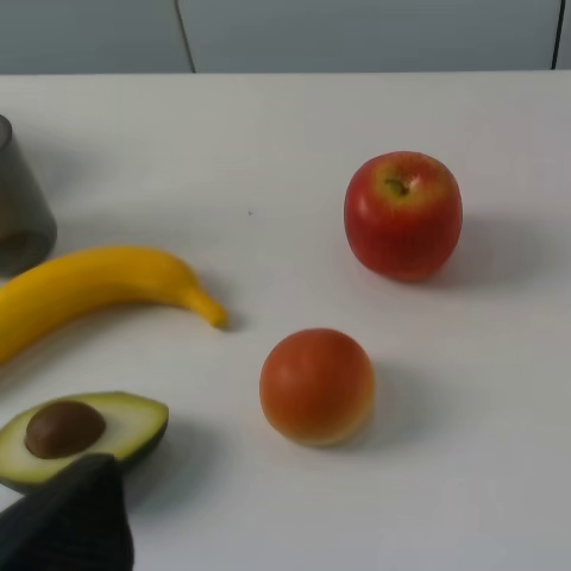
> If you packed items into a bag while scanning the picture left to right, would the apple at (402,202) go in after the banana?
Yes.
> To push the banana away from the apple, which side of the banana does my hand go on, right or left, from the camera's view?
Right.
